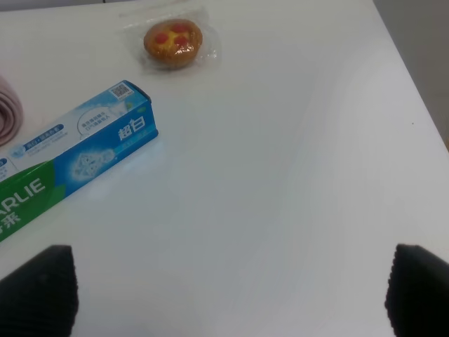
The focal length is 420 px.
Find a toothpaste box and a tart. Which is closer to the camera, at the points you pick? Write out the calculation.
Toothpaste box: at (71, 150), depth ≈ 40.0 cm
Tart: at (173, 42), depth ≈ 51.8 cm
Comparison: 40.0 < 51.8
Answer: toothpaste box
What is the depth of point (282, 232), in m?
0.401
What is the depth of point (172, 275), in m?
0.380
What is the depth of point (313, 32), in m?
0.582
